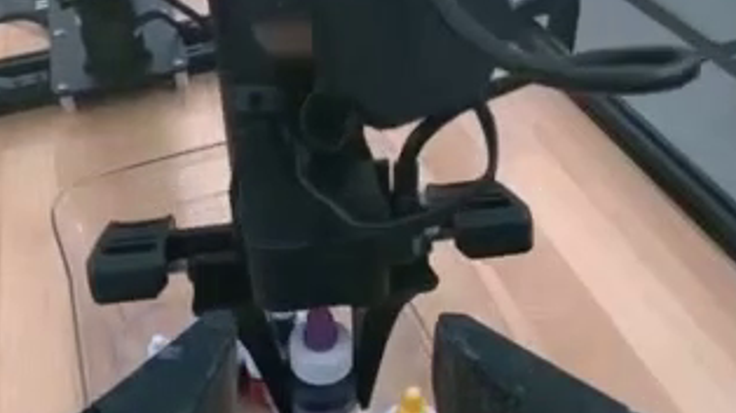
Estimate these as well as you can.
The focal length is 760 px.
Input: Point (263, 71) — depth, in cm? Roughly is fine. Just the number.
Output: 26
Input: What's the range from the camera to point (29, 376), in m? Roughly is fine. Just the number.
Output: 0.45
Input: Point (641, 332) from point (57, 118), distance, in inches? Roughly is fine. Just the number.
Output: 20
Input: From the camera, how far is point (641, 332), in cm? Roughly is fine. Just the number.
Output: 49
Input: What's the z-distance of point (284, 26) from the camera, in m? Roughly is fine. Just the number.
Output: 0.25
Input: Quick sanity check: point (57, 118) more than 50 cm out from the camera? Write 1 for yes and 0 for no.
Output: 1
